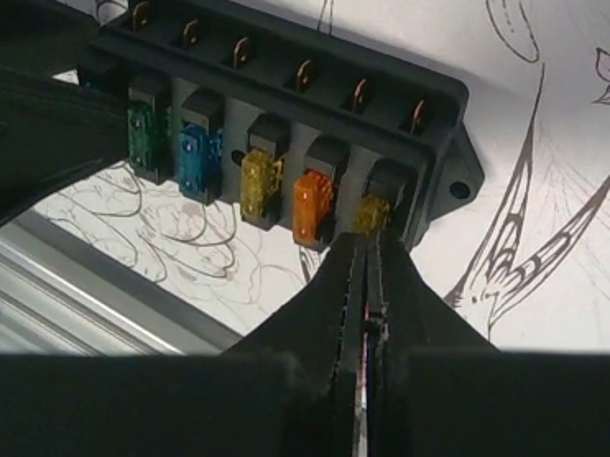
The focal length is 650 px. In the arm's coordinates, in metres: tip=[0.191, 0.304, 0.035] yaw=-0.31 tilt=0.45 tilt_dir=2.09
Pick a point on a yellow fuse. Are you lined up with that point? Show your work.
Yellow fuse: at (262, 171)
Spot straight below the gripper: (400, 159)
Error right in the picture ~ -0.021 m
Error up in the picture ~ 0.014 m
Picture right, in the arm's axes = (cos(yaw), sin(yaw)) = (cos(-0.31), sin(-0.31)) = (0.952, -0.305)
Picture up, in the arm's axes = (-sin(yaw), cos(yaw)) = (0.305, 0.952)
Move = error right * picture right + error up * picture up = -0.021 * (0.952, -0.305) + 0.014 * (0.305, 0.952) = (-0.016, 0.020) m
Target = tip + move = (0.191, 0.304) + (-0.016, 0.020) = (0.175, 0.324) m
Distance to move = sqrt((-0.016)**2 + 0.020**2) = 0.026 m
Lined up (within 0.02 m)? 0.026 >= 0.02, so no
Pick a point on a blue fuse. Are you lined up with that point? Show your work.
Blue fuse: at (199, 171)
Spot straight below the gripper: (400, 159)
Error right in the picture ~ -0.040 m
Error up in the picture ~ 0.009 m
Picture right, in the arm's axes = (cos(yaw), sin(yaw)) = (cos(-0.31), sin(-0.31)) = (0.952, -0.305)
Picture up, in the arm's axes = (-sin(yaw), cos(yaw)) = (0.305, 0.952)
Move = error right * picture right + error up * picture up = -0.040 * (0.952, -0.305) + 0.009 * (0.305, 0.952) = (-0.035, 0.021) m
Target = tip + move = (0.191, 0.304) + (-0.035, 0.021) = (0.156, 0.325) m
Distance to move = sqrt((-0.035)**2 + 0.021**2) = 0.041 m
Lined up (within 0.02 m)? 0.041 >= 0.02, so no
